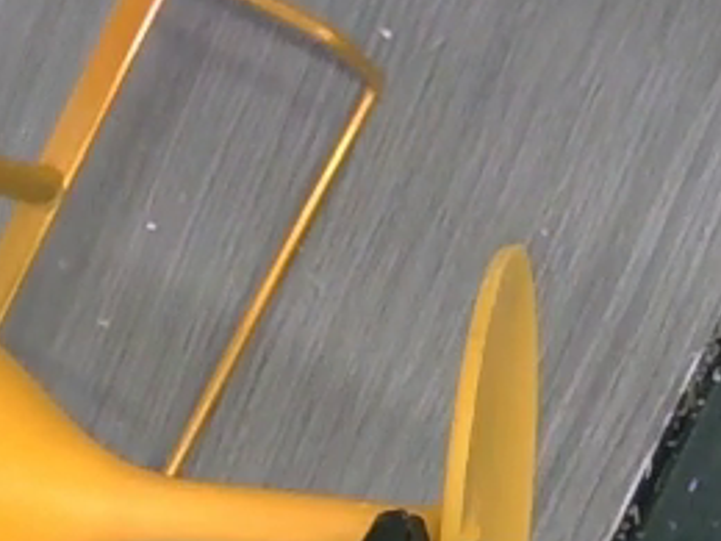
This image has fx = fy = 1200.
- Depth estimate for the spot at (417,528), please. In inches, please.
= 5.6
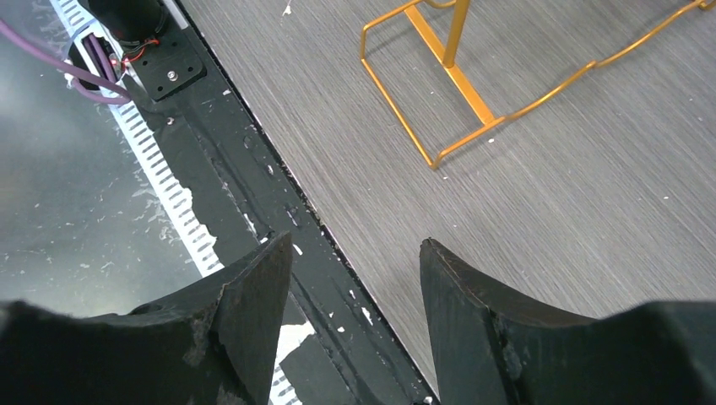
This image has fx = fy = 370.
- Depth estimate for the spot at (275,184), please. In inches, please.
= 15.2
